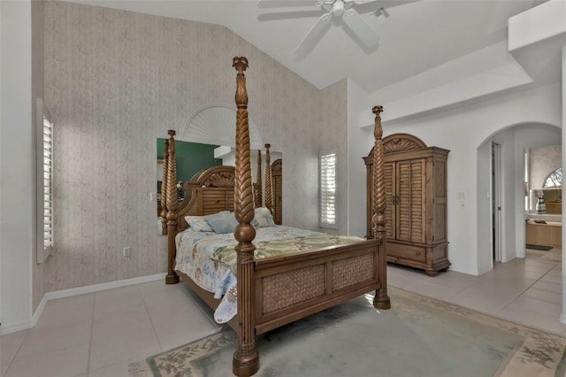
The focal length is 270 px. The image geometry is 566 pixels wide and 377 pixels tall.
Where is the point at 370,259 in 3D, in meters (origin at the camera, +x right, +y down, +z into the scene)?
(0.98, 0.80, 3.01)

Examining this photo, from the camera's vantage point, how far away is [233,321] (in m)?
2.13

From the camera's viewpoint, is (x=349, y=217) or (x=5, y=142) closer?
(x=5, y=142)

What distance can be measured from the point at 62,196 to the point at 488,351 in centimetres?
475

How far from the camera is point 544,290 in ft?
11.3

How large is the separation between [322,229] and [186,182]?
3060 mm

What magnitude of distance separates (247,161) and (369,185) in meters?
3.64

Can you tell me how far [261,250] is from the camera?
2.57 m

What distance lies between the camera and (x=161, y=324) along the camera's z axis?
105 inches

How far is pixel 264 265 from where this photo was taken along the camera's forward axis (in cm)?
208

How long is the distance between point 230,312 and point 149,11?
4295 mm

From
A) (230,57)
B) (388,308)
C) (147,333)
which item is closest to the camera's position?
(147,333)

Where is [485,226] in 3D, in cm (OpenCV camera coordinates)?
(328, 62, 436)

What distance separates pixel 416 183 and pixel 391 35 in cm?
226

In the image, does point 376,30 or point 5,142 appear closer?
point 5,142

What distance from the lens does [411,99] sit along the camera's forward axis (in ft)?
15.1

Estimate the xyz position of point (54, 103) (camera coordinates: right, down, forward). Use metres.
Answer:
(-2.85, -1.05, 3.35)

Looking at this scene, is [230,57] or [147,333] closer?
[147,333]

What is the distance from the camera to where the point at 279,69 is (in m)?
5.40

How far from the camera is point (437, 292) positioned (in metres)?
3.43

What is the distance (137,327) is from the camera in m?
2.59

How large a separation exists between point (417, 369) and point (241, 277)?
56.3 inches

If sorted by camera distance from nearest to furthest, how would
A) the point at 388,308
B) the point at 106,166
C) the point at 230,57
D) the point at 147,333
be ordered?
the point at 147,333, the point at 388,308, the point at 106,166, the point at 230,57
